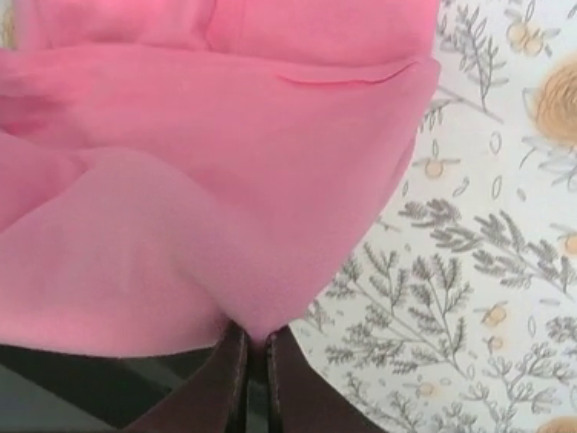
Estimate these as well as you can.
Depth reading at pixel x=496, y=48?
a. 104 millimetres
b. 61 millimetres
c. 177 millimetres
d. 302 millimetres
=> d.
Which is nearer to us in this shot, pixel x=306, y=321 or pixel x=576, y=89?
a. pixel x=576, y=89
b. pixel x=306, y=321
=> a.
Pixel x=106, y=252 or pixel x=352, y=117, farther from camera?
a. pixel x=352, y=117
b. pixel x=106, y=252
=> a.
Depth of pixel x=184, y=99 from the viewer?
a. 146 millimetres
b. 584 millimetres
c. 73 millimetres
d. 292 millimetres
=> d.
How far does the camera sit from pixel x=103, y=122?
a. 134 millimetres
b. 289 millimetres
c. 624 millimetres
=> b.
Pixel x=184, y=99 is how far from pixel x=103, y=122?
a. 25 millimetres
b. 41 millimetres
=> b.
